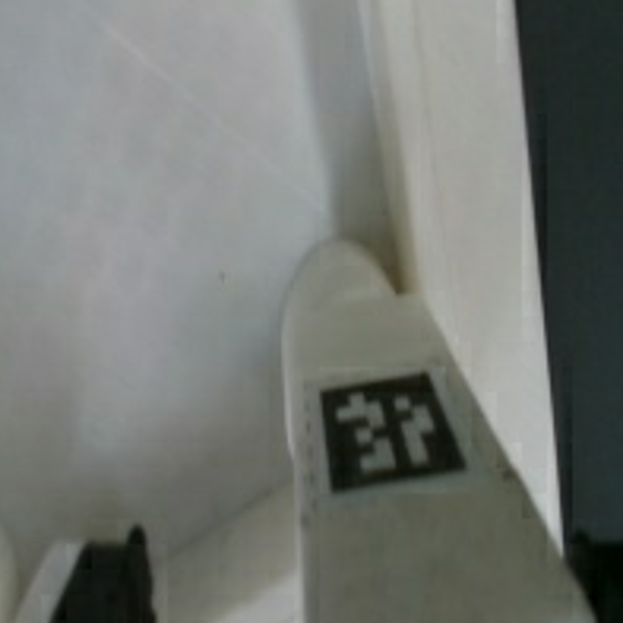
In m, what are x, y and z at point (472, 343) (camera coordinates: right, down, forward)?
(0.039, 0.004, 0.119)

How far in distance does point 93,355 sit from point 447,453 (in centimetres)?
10.0

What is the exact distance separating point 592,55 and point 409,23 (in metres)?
0.07

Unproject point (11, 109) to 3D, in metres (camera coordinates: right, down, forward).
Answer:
(-0.074, -0.028, 0.125)

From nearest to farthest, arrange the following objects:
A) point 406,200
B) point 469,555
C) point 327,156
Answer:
point 469,555 → point 406,200 → point 327,156

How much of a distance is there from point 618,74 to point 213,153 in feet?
0.37

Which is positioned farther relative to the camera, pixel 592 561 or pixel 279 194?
pixel 279 194

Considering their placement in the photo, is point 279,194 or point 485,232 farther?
point 279,194

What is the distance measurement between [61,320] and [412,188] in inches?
3.71

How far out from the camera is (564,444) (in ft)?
0.53

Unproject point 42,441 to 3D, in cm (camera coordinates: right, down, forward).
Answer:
(-7.5, 2.0, 14.1)

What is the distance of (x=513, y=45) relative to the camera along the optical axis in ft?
0.35

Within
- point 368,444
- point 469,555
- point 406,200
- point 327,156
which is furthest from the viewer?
point 327,156

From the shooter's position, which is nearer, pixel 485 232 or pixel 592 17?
pixel 485 232

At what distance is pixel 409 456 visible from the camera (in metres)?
0.08

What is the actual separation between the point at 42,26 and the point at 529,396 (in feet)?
0.42

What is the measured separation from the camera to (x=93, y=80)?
0.13 metres

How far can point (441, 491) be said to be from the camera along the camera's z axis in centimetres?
7.5

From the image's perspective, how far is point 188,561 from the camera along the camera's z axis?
5.75 inches

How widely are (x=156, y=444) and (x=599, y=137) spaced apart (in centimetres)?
13.7

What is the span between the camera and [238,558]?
140 mm

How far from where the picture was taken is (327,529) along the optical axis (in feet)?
0.22

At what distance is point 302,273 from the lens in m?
0.14
